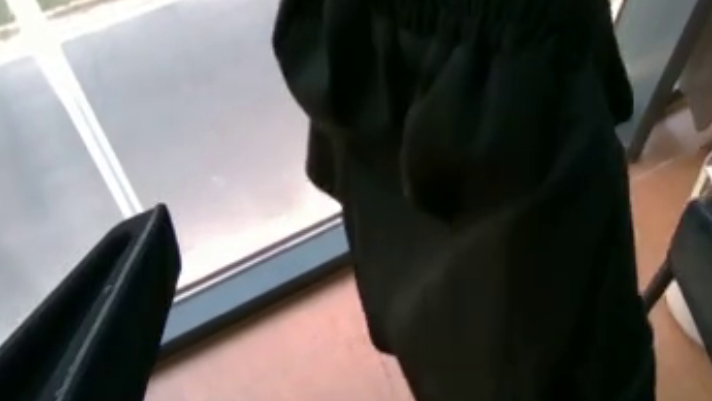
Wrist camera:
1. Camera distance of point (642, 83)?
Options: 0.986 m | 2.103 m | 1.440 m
1.440 m
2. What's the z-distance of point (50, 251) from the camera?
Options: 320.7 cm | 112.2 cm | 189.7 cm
112.2 cm
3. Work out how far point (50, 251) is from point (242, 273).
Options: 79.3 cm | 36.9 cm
36.9 cm
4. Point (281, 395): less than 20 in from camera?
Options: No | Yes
No
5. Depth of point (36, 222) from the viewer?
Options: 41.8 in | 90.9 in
41.8 in
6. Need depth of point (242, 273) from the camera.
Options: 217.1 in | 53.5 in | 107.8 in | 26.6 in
53.5 in
